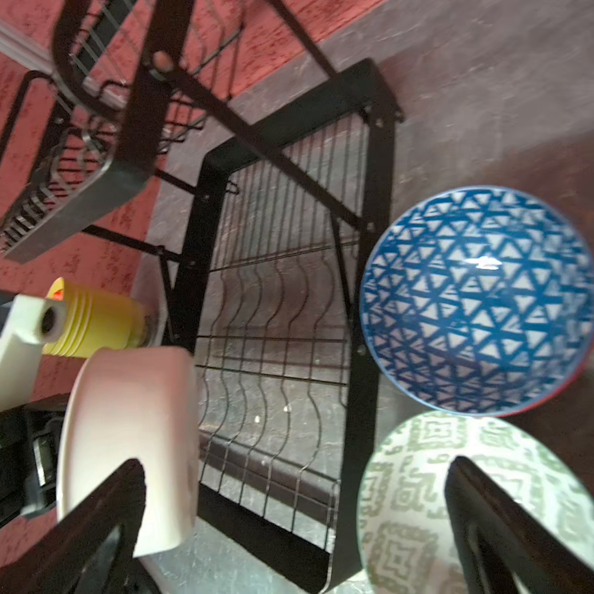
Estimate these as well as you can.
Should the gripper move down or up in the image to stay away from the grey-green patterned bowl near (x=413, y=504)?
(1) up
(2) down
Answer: 1
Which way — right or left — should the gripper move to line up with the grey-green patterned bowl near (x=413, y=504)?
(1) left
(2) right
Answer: 2
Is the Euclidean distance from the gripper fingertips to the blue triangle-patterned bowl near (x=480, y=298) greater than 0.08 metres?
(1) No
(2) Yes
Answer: 2
